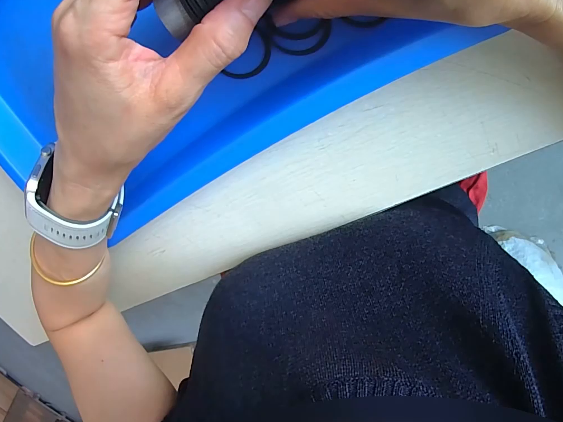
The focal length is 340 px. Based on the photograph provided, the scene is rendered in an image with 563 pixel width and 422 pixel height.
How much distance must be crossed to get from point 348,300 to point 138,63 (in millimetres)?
170

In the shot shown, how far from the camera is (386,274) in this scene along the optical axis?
19.8 centimetres

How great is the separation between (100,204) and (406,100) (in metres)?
0.187

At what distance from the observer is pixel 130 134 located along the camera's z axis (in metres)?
0.130

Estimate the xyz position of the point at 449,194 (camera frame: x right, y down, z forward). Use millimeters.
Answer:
(193, -23, 362)

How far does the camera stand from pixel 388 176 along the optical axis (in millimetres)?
226

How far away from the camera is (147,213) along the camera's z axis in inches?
9.08

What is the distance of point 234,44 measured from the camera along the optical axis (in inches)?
4.65

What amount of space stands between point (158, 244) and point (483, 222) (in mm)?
1078

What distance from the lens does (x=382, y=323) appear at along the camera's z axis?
0.596 ft

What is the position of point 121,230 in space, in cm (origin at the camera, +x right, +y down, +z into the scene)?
(-12.2, 1.2, 24.2)

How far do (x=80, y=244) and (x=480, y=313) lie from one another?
230mm

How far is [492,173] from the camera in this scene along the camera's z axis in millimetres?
947

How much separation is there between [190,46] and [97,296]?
0.244 metres

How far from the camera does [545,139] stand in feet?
0.608

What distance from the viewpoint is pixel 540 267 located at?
2.871 ft

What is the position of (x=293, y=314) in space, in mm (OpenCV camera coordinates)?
(8, 63, 204)
